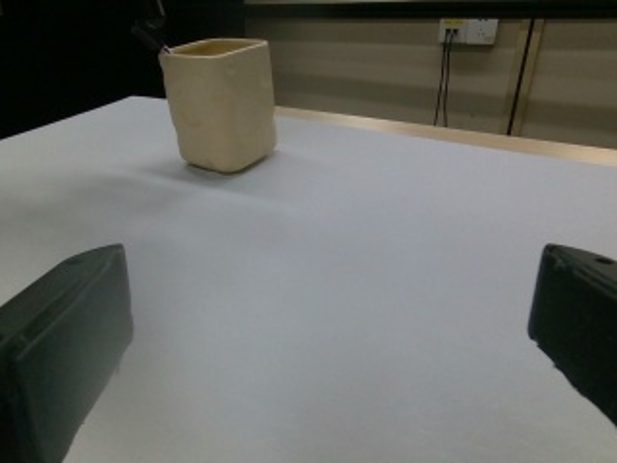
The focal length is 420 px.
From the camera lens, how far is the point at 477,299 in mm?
239

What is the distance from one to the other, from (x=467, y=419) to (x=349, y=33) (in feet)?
5.080

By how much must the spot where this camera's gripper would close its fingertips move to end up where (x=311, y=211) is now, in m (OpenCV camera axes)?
(-0.002, -0.025, 0.220)

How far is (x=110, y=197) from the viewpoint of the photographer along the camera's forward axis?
0.370 metres

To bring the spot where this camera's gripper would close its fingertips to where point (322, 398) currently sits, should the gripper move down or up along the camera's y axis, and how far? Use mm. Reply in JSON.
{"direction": "down", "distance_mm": 67}

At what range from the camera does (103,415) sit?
0.185m

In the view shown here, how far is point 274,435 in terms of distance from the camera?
0.575ft

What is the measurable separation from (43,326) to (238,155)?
339mm

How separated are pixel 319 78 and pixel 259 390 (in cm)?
160.7

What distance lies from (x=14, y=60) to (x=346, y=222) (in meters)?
0.749

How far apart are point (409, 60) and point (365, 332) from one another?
141.7 cm

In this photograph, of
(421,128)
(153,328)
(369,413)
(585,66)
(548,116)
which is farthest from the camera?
(548,116)

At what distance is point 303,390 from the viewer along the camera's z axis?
0.193 meters

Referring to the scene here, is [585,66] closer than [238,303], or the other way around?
[238,303]

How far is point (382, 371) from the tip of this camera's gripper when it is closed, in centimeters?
11.0

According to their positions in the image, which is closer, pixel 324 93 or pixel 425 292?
pixel 425 292

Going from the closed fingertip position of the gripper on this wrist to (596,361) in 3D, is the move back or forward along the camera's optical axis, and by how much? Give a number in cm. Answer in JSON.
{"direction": "back", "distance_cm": 3.6}

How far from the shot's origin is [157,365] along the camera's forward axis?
20.9 cm

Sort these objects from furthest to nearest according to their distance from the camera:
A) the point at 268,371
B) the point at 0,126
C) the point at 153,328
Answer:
the point at 0,126
the point at 153,328
the point at 268,371

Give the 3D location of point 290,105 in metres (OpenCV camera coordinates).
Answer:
(-0.079, -0.535, 1.770)

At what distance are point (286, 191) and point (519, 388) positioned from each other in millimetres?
232

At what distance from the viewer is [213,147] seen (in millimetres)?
382

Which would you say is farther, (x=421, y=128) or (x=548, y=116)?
(x=548, y=116)

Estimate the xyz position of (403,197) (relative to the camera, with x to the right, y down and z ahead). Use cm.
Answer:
(7.7, -2.8, 34.4)

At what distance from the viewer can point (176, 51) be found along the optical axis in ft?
1.260

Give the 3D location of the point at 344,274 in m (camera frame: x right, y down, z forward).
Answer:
(0.022, 0.027, 0.264)

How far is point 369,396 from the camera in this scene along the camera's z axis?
190 mm
